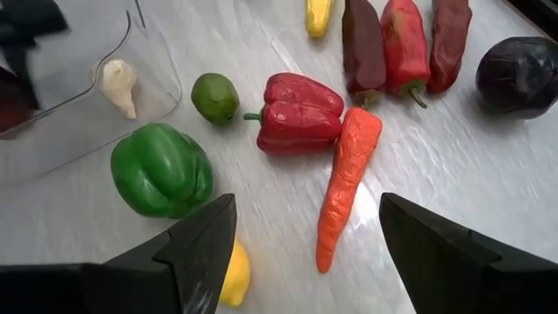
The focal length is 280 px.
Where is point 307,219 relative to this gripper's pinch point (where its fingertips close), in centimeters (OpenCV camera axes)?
(1.4, 3.8, 15.9)

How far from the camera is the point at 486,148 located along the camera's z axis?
264 mm

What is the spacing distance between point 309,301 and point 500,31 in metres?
0.337

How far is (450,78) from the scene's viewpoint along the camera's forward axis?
268 millimetres

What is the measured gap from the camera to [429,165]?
10.52 inches

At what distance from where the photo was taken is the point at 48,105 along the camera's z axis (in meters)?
0.364

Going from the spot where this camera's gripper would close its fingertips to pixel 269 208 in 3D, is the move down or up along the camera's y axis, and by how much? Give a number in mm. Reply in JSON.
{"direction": "down", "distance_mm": 30}

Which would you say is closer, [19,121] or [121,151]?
[121,151]

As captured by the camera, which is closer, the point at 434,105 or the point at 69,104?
the point at 434,105

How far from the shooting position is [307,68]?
323 millimetres

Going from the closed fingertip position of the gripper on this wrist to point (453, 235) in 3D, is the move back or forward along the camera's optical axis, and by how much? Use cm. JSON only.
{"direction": "back", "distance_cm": 3.7}

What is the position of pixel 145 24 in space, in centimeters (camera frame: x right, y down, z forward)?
(-18.7, -18.4, 38.9)

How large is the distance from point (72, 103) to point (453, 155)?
1.451 ft

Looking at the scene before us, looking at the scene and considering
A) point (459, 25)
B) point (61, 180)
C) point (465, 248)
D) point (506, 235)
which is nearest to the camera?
point (465, 248)

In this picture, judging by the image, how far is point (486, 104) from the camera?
0.278m

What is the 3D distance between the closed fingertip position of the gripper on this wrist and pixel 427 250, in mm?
44

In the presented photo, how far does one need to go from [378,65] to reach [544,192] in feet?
0.593

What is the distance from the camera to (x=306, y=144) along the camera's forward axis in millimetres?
252

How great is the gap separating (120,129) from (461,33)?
14.82 inches

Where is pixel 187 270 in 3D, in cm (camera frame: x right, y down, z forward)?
(-2.2, 2.6, 6.5)

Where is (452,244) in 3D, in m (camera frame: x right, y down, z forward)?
(0.041, 0.020, 0.067)

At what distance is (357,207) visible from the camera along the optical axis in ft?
0.867

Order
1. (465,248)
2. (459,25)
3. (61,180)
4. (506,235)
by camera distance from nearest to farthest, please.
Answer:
(465,248) → (506,235) → (459,25) → (61,180)

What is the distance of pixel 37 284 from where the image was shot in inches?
1.45

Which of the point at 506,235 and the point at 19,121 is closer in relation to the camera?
the point at 506,235

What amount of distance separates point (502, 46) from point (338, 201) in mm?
194
